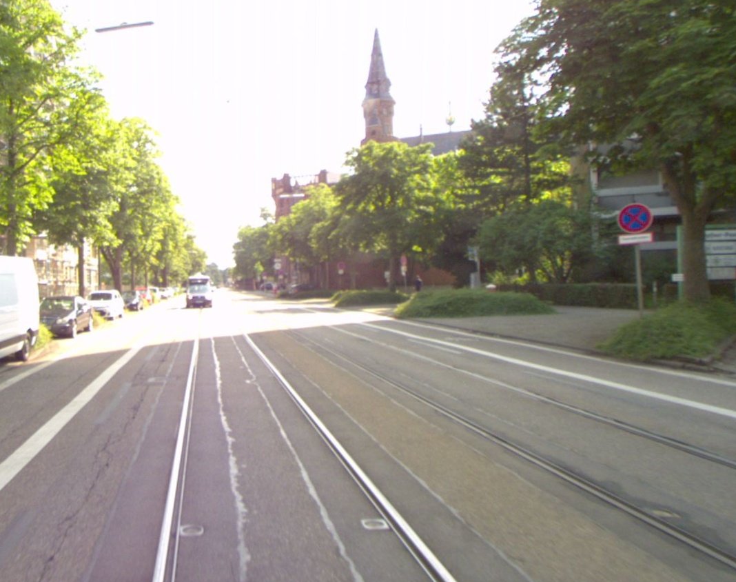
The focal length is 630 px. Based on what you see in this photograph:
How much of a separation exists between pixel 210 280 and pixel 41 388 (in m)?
31.9

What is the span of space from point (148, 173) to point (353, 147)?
501 inches

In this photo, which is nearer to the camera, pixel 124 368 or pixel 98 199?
pixel 124 368

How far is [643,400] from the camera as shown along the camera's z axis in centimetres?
1006

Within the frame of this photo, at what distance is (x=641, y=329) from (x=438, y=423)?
1381cm

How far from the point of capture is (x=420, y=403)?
9408 mm

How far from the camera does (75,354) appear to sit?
1509 centimetres

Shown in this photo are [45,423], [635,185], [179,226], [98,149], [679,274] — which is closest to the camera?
[45,423]

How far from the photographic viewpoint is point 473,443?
7.23m

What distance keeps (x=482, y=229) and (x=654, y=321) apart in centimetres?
1736

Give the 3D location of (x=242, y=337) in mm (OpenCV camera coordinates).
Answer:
(-4248, 1537, 20192)

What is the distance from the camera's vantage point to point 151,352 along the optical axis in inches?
587

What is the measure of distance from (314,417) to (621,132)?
41.0 feet

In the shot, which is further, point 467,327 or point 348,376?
point 467,327

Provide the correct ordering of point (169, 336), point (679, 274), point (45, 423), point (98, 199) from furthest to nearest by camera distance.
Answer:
point (679, 274) → point (98, 199) → point (169, 336) → point (45, 423)

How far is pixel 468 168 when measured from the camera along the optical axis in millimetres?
42623

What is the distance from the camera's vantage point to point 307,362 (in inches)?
542

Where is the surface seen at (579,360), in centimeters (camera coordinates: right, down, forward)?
(409, 147, 1481)

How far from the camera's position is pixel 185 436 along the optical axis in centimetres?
701

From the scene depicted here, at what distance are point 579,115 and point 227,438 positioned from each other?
14.3m

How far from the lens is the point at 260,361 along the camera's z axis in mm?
14016

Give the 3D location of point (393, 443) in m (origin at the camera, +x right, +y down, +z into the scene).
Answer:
(0.18, 1.62, 6.99)

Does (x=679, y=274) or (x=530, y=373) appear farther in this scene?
(x=679, y=274)
